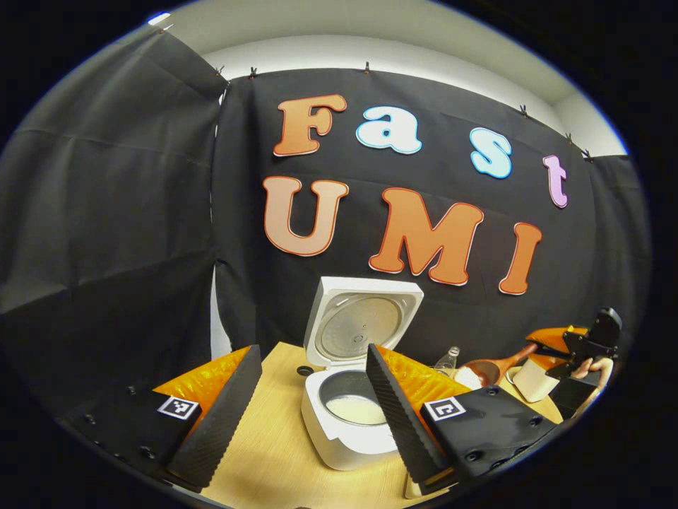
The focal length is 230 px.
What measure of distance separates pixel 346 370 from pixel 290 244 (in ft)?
1.753

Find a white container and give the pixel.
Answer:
(534, 380)

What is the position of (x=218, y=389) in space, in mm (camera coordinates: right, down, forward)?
(-56, 76, 80)

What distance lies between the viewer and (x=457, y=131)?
0.657 metres

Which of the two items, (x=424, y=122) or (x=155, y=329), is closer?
(x=155, y=329)

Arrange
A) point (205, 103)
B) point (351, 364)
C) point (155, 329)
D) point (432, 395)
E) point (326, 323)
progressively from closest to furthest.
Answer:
point (432, 395) → point (326, 323) → point (351, 364) → point (155, 329) → point (205, 103)

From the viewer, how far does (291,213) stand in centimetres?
79.9

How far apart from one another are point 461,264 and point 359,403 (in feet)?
1.937

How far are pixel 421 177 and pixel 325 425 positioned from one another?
816 millimetres

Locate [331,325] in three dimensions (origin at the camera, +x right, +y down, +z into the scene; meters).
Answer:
(-0.012, 0.153, 0.410)

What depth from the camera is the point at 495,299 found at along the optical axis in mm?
701

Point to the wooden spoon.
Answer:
(491, 367)

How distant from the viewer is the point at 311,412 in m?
0.342

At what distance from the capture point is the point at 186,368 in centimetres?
68.9

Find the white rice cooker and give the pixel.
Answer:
(347,430)

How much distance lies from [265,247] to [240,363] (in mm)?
800

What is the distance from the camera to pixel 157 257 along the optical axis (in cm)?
53.2

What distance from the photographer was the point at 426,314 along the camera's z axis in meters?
0.748

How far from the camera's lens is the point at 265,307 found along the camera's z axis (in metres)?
0.943

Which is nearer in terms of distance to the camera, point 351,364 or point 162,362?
point 351,364

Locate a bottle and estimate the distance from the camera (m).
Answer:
(447,360), 0.515 m
